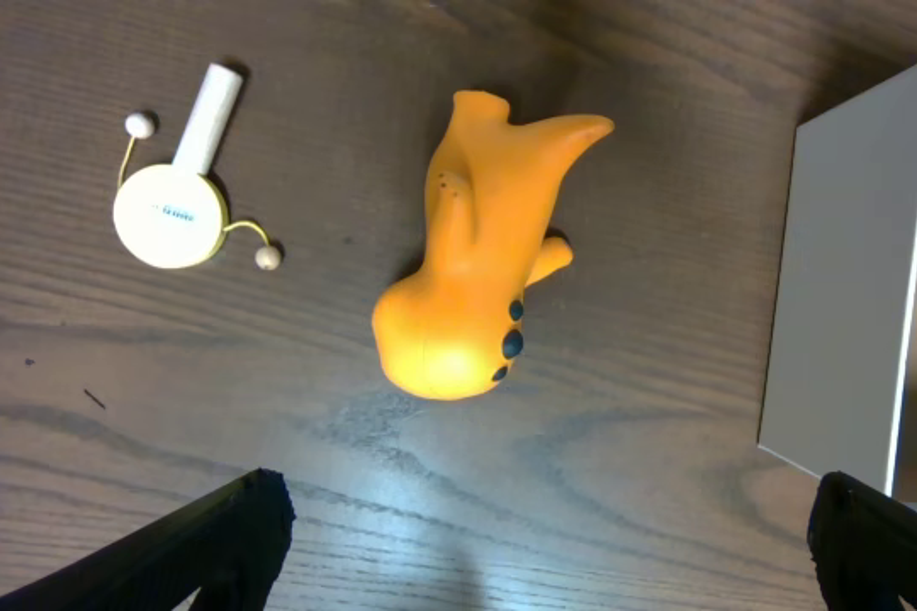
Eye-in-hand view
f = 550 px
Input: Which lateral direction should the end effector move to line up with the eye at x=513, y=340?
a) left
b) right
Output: a
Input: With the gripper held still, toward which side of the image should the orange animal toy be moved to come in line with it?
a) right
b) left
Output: a
